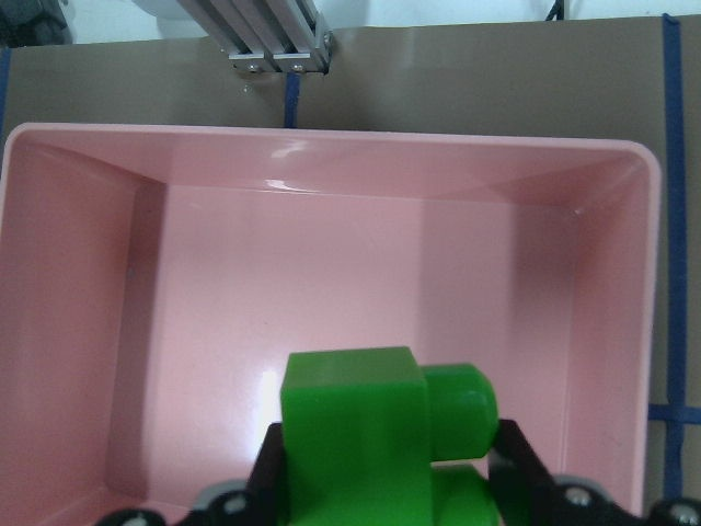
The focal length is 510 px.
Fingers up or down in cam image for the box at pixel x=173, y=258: up
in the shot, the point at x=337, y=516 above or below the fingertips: below
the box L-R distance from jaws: left by 5.5 inches
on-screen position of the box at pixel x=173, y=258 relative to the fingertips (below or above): above
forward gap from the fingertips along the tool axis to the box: 8.0 inches
